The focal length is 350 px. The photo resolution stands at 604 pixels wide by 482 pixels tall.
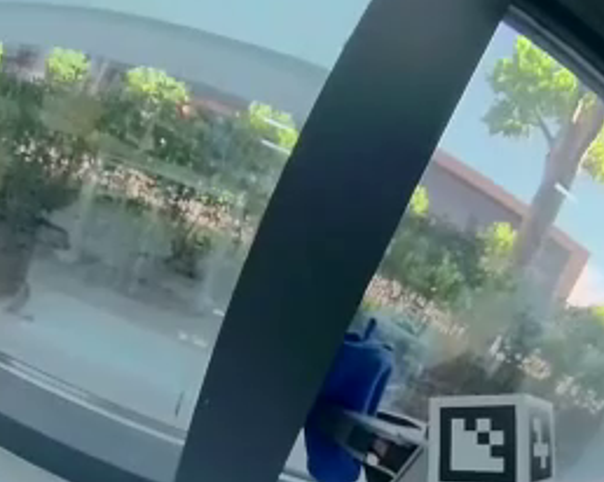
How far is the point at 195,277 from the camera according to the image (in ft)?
1.197

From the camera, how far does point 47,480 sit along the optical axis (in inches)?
10.32

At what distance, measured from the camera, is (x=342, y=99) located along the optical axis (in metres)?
0.225

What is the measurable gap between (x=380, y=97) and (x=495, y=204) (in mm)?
226

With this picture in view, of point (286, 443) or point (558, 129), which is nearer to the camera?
point (286, 443)

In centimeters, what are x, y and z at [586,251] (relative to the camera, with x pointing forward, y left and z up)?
(37.5, -35.4, 1.1)

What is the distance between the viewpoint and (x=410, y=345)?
38.5cm

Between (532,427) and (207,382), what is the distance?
8.68 inches

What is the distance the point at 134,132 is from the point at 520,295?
0.459 meters

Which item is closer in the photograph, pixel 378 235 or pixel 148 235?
pixel 378 235

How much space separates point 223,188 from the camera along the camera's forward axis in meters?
0.360

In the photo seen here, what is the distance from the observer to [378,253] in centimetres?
22.8

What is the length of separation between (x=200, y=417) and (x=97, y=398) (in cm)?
19.6

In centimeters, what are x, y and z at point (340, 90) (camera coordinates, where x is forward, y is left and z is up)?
(22.5, -2.2, 9.4)

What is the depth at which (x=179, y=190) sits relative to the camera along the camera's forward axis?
0.360 metres

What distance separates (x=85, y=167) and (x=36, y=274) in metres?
0.131

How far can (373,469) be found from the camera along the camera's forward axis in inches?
9.20

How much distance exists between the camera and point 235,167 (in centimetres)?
35.8

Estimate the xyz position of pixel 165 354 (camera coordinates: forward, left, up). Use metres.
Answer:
(0.366, 0.152, -0.115)

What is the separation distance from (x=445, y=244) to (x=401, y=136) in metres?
0.191

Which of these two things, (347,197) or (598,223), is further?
(598,223)
